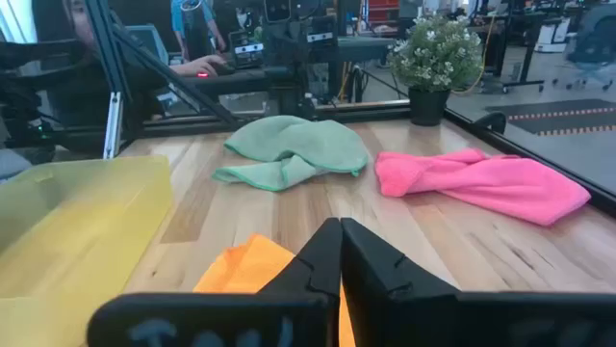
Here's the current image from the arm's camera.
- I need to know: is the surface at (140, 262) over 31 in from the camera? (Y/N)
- N
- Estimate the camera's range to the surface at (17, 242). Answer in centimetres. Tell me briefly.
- From the lens, the surface at (17, 242) is about 37.6 cm away.
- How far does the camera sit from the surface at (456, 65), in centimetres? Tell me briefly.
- Seen from the camera, the surface at (456, 65) lies at a depth of 58.5 cm.
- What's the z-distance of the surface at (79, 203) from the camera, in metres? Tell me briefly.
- Seen from the camera, the surface at (79, 203) lies at a depth of 0.452 m.
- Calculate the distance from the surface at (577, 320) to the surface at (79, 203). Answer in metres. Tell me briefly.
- Measured in 3D, the distance from the surface at (577, 320) to the surface at (79, 203) is 0.557 m.
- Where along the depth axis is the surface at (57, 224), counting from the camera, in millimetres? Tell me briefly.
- The camera sees the surface at (57, 224) at a depth of 410 mm.
